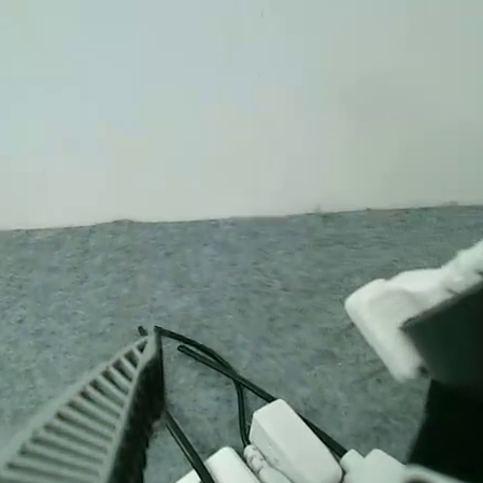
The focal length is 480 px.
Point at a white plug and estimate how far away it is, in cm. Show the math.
Position in the image: (280, 435)
Endpoints: (281, 472), (319, 440)
Size in the image = √((319 − 281)² + (472 − 440)²) = 50 px
True size ≈ 2.3 cm
Depth = focal length × true size / size in the image = 480 × 2.3 / 50 = 22.1 cm
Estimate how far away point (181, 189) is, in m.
0.414
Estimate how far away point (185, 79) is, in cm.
35.8
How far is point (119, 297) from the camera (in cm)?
32.8
